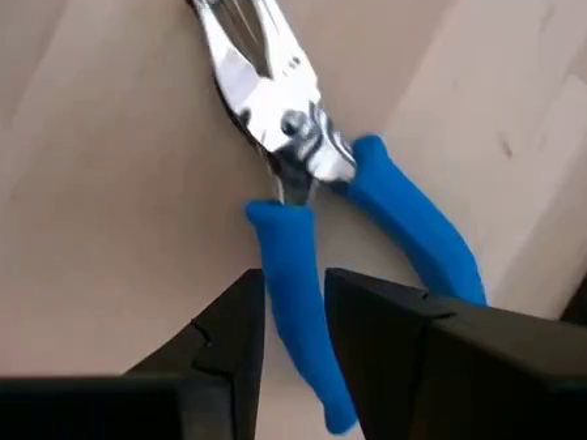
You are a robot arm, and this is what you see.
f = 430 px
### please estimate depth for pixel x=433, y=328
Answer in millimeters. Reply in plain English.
Looking through the camera, pixel x=433, y=328 is about 62 mm away.

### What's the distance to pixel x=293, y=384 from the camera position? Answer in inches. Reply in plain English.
Pixel x=293, y=384 lies at roughly 5.6 in from the camera.

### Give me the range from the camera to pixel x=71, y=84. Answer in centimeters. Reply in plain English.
The estimated depth of pixel x=71, y=84 from the camera is 10.6 cm.

